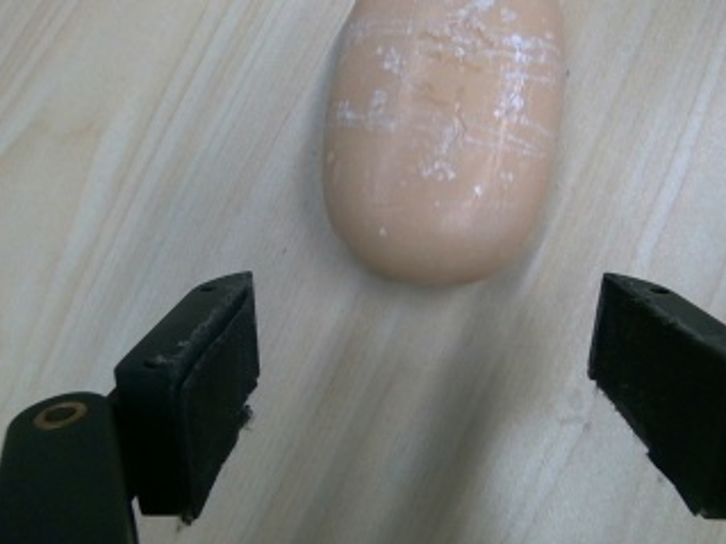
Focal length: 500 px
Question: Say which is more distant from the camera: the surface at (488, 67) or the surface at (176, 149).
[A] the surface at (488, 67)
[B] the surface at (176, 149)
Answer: B

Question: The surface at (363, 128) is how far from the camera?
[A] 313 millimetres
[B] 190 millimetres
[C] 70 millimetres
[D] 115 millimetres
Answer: D

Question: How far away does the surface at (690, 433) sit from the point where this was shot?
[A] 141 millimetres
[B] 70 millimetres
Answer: B

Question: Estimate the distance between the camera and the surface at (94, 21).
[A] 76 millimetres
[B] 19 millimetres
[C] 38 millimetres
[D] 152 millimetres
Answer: D

